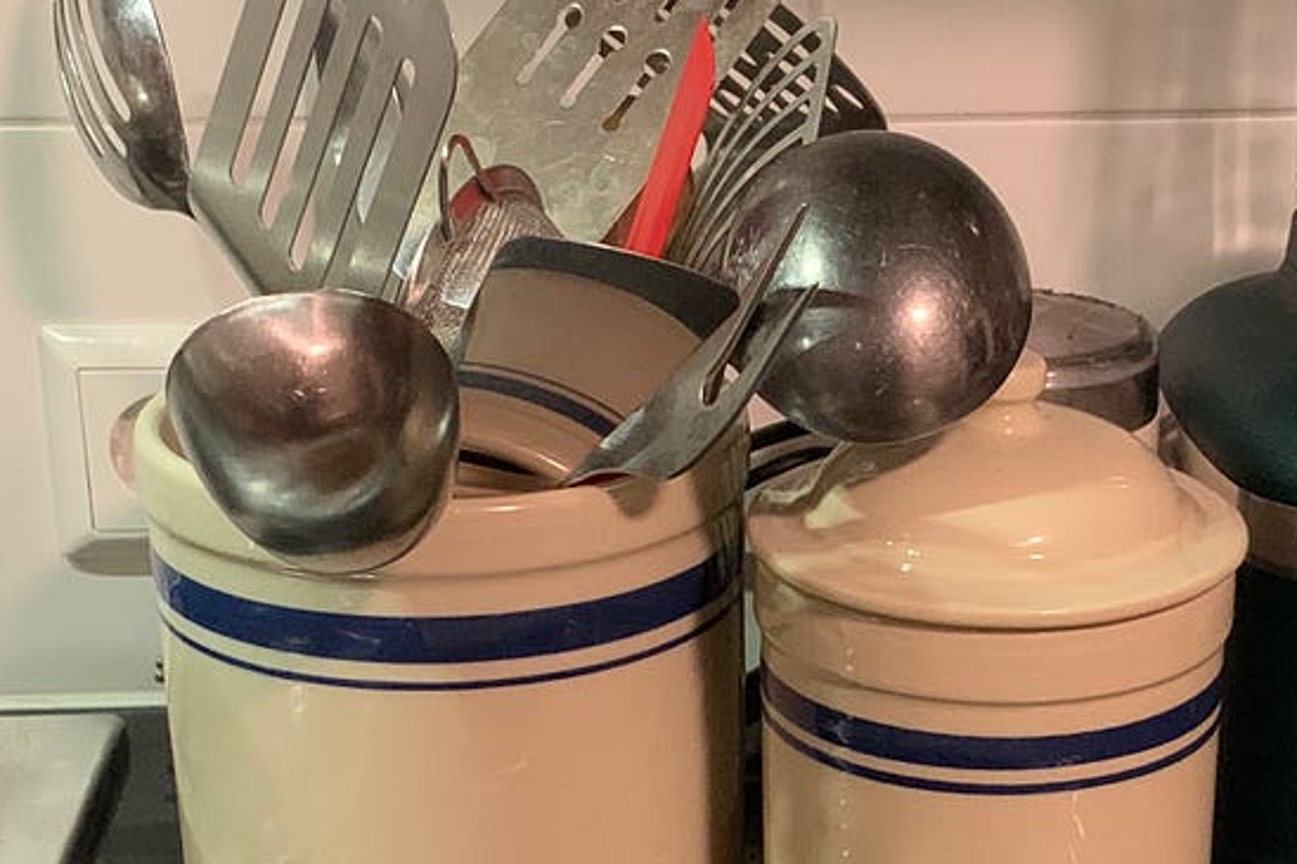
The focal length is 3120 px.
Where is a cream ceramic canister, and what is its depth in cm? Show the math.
Position in the image: (460, 675)
Endpoints: (166, 697), (741, 652)
Apparent span = sqrt((741 - 166)^2 + (697 - 652)^2) = 577 px
Physical span: about 16.1 cm
Distance = focal length * physical span / apparent span = 3120 * 16.1 / 577 = 87.1 cm
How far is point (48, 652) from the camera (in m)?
1.17
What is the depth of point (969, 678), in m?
0.84
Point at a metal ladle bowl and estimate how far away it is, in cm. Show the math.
Position in the image: (888, 285)
Endpoints: (855, 133), (919, 436)
Apparent span = sqrt((919 - 855)^2 + (436 - 133)^2) = 310 px
Physical span: about 8.2 cm
Distance = focal length * physical span / apparent span = 3120 * 8.2 / 310 = 82.5 cm
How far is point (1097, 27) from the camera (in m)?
1.08
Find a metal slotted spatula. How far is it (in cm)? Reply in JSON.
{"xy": [609, 46], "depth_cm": 98.7}
